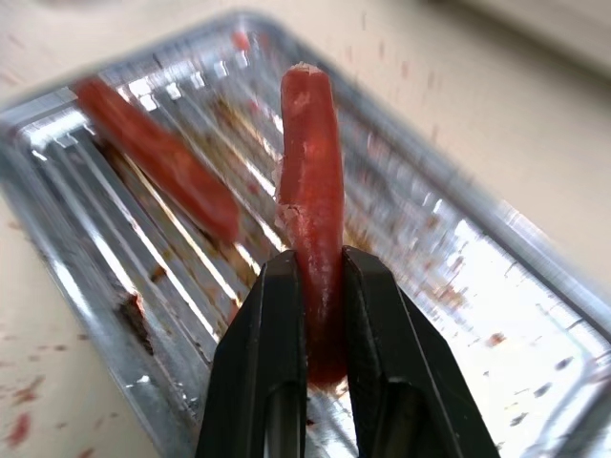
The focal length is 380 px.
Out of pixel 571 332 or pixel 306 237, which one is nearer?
pixel 306 237

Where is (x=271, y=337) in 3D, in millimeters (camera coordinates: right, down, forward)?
(-5, 19, 64)

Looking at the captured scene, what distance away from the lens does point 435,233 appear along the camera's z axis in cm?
15.3

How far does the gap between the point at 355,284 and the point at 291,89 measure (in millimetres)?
65

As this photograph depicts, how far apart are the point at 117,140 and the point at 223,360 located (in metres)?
0.117

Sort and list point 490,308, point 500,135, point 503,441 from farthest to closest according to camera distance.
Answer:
point 500,135 > point 490,308 > point 503,441

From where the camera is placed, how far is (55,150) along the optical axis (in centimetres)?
16.0

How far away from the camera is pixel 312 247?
90 millimetres

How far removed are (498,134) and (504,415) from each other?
0.127m

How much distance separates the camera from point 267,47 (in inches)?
7.64

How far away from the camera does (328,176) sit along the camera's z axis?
0.328 ft

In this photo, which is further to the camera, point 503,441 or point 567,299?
point 567,299

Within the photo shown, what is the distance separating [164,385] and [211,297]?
0.033 metres

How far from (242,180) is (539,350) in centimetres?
12.9

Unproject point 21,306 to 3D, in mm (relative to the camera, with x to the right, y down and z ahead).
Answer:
(-98, 28, 132)

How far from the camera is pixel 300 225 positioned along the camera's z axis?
3.62 inches

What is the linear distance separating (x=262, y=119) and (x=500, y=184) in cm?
11.2

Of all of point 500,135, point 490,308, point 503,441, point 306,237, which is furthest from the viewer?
point 500,135

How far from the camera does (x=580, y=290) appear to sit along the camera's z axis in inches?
5.62

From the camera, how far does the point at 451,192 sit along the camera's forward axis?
0.530 feet

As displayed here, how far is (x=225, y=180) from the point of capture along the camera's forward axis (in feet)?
0.520

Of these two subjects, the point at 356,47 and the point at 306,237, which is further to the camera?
the point at 356,47

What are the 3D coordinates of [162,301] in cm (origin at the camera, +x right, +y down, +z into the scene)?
(-4.9, 2.6, 13.6)
